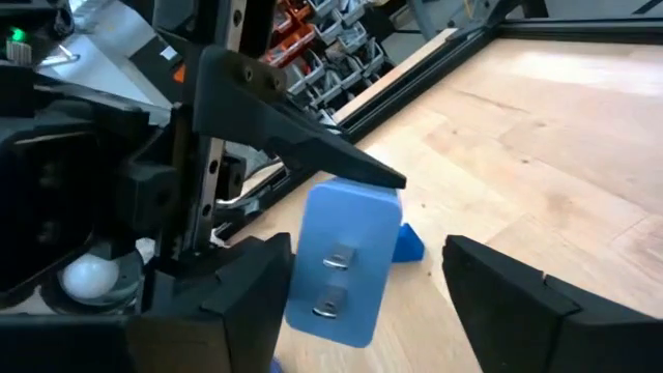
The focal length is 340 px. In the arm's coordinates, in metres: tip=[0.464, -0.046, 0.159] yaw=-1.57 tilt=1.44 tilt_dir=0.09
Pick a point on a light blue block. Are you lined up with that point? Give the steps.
Light blue block: pixel (353, 213)
Spot straight below the gripper: (364, 244)
Gap right in the picture ≈ 0.006 m (measured parallel to the ground, though from here the point appears left of the landing spot)
Gap up in the picture ≈ -0.005 m (measured parallel to the ground, though from here the point appears above the landing spot)
Picture right, in the arm's axes = (cos(yaw), sin(yaw)) = (cos(-1.57), sin(-1.57)) = (0.001, -1.000)
Picture up, in the arm's axes = (-sin(yaw), cos(yaw)) = (1.000, 0.001)
Move = gap right × picture right + gap up × picture up = 0.006 × (0.001, -1.000) + (-0.005) × (1.000, 0.001) = (-0.005, -0.006) m
Goal = tip + move = (0.464, -0.046) + (-0.005, -0.006) = (0.459, -0.052) m
Distance to move = √((-0.005)² + (-0.006)²) = 0.008 m
Lined up (within 0.02 m)? 0.008 < 0.02, so yes
